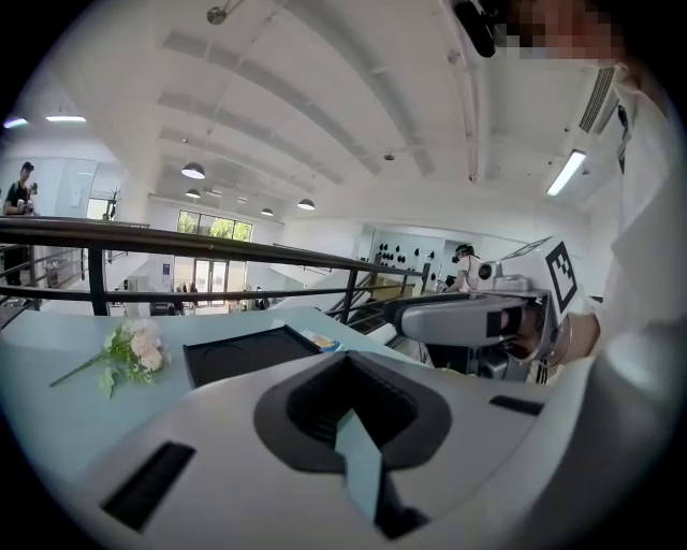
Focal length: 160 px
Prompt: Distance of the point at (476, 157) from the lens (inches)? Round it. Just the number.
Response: 82

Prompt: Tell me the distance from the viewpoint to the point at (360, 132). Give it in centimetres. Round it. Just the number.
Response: 285

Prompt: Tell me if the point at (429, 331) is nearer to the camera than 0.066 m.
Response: nope

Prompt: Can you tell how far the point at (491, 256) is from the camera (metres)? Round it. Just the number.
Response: 2.72

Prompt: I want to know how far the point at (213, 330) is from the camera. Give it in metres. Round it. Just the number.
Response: 0.38

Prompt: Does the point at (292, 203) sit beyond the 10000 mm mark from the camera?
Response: nope

